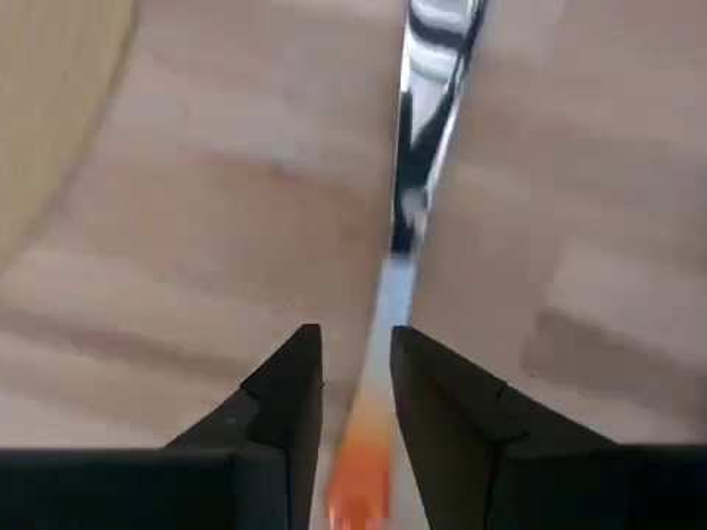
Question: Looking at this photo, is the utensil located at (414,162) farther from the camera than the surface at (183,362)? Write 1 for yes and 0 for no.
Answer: 0

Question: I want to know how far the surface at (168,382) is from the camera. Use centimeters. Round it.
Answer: 16 centimeters, roughly.

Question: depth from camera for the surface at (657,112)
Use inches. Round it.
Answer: About 5 inches.

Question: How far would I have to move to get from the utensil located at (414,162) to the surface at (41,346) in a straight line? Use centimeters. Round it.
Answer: roughly 14 centimeters

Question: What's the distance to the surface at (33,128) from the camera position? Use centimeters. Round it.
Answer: Around 14 centimeters.

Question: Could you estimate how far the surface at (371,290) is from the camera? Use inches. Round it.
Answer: I'd say 6 inches.

